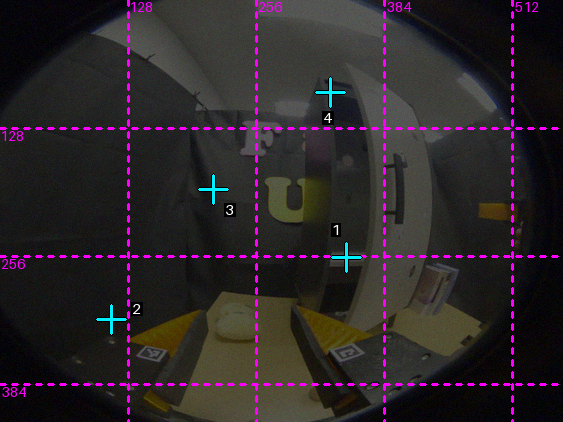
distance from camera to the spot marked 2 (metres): 0.384
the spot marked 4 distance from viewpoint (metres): 0.513
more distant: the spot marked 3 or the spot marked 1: spot marked 3
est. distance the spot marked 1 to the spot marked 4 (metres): 0.614
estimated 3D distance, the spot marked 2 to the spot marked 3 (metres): 0.990
